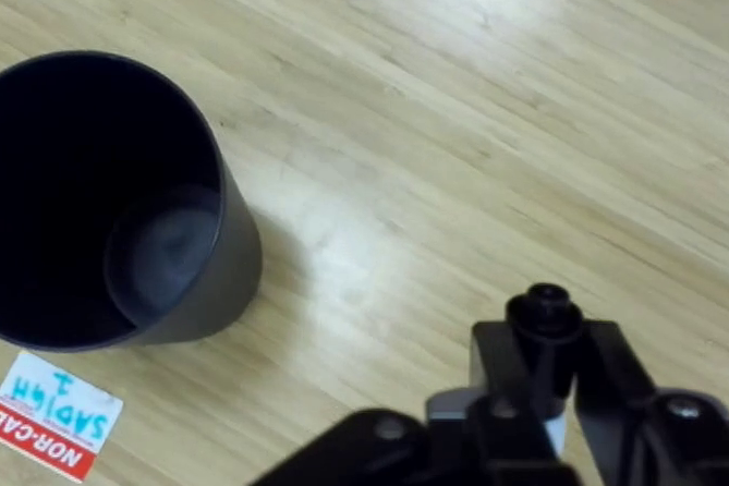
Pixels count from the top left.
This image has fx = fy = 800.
Estimate the camera's range to the red-white label at <51, 415>. (Unit: inches)
Answer: Estimated at 13.5 inches.
How far away from the viewer does the cup sit (inches)?
Answer: Around 13.4 inches.
How wide is the red-white label at <51, 415>, for grasping purposes (inches)?
Answer: It's about 2.0 inches across.
From the cup at <95, 244>, how far is the red-white label at <51, 415> (inches)?
Answer: 3.0 inches
